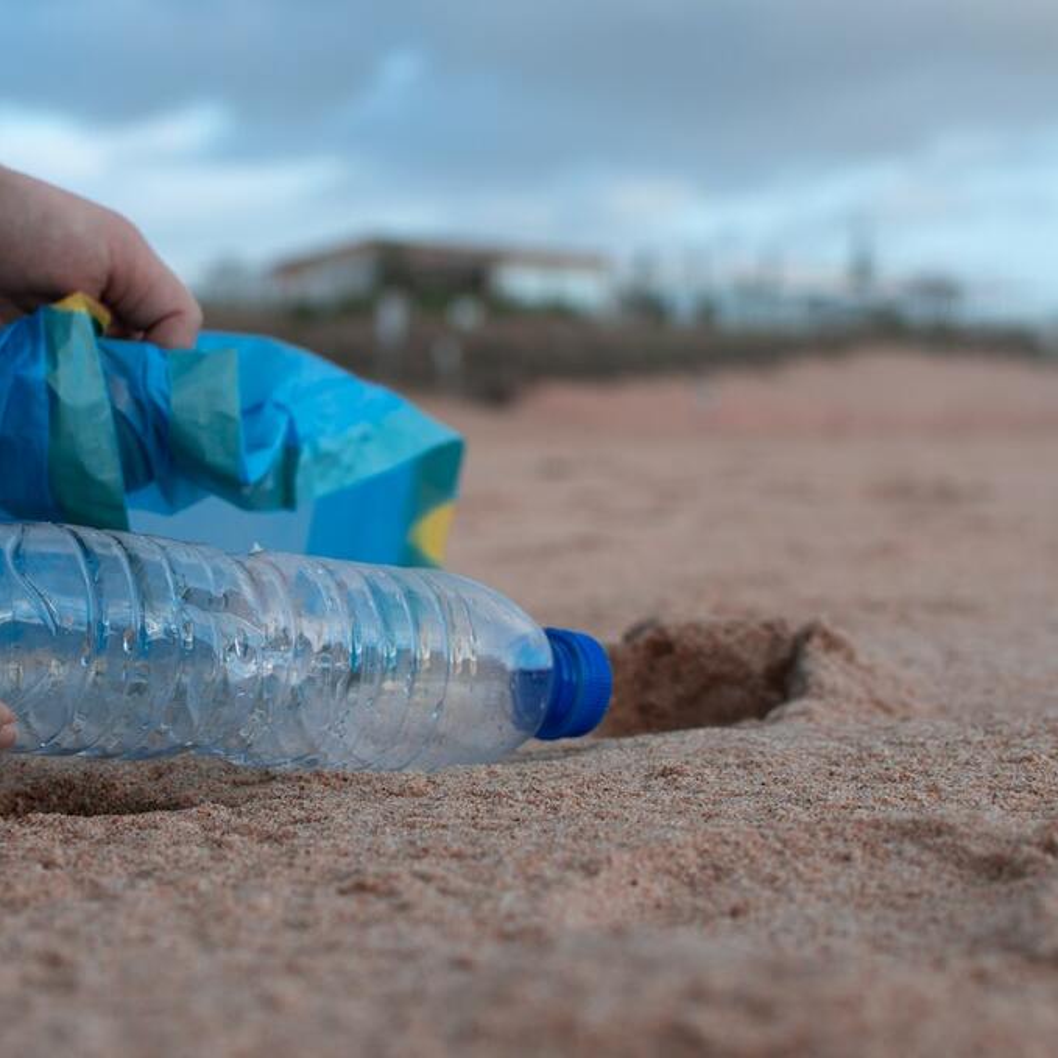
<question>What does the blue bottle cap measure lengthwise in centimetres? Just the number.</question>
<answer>3</answer>
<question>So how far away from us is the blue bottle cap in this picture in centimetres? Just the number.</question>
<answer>66</answer>
